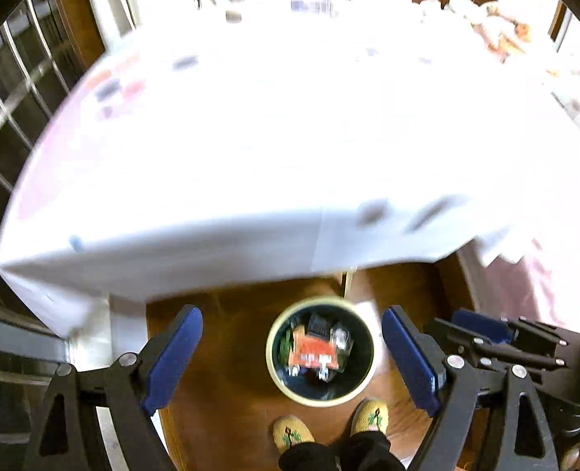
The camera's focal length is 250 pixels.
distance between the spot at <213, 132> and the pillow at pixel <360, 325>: pillow not found
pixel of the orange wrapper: <310, 346>
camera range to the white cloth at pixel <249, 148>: 16 cm
